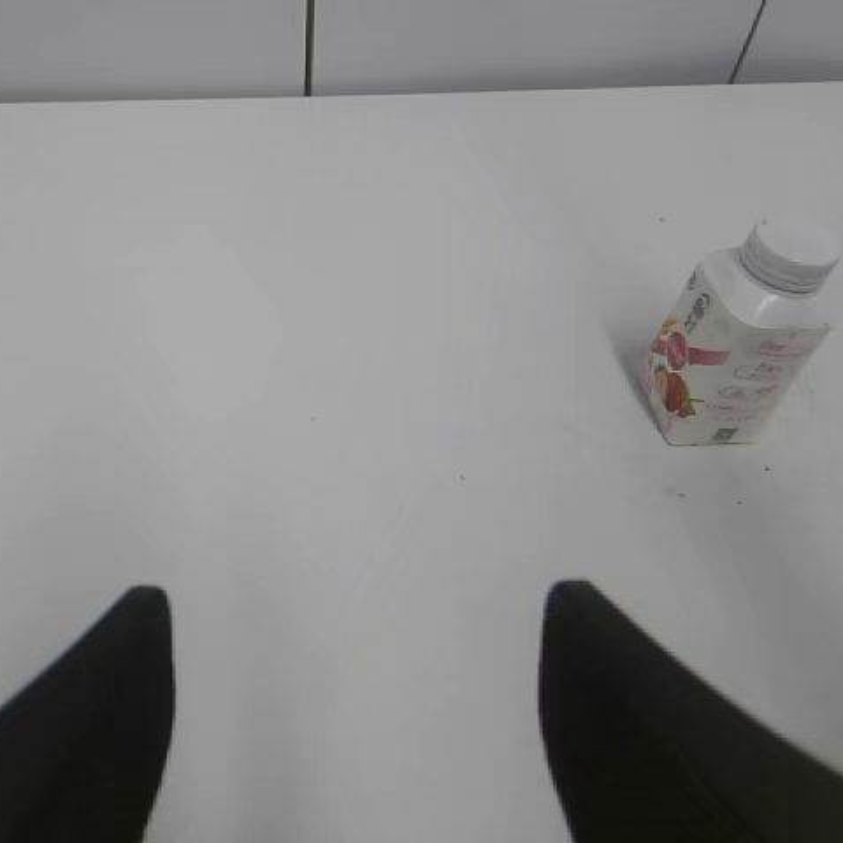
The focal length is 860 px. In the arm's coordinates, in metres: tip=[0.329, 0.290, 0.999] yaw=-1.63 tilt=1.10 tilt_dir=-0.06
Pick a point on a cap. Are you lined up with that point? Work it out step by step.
Cap: at (791, 255)
Going straight down, the gripper lands: below the image
Offset right in the image ≈ 0.188 m
Offset up in the image ≈ 0.240 m
Image right, in the arm's axes = (cos(yaw), sin(yaw)) = (cos(-1.63), sin(-1.63)) = (-0.059, -0.998)
Image up, in the arm's axes = (-sin(yaw), cos(yaw)) = (0.998, -0.059)
Move = offset right * image right + offset up * image up = 0.188 * (-0.059, -0.998) + 0.240 * (0.998, -0.059) = (0.228, -0.202) m
Target = tip + move = (0.329, 0.290) + (0.228, -0.202) = (0.557, 0.088) m
Length of the move = sqrt(0.228^2 + (-0.202)^2) = 0.305 m
Lined up (within 0.02 m)? 0.305 >= 0.02, so no
